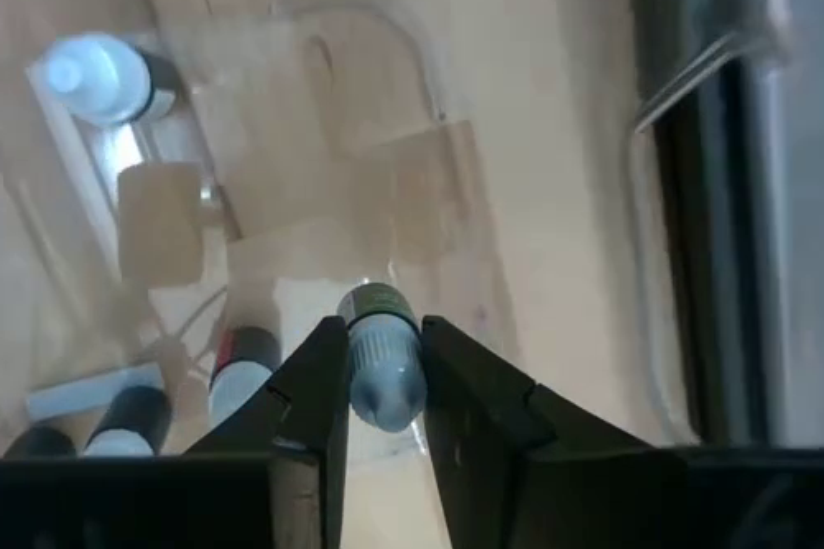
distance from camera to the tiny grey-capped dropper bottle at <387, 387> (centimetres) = 9.2
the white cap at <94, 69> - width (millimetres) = 20
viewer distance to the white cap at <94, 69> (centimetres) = 10.1
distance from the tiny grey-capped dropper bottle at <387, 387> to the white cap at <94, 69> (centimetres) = 8.0
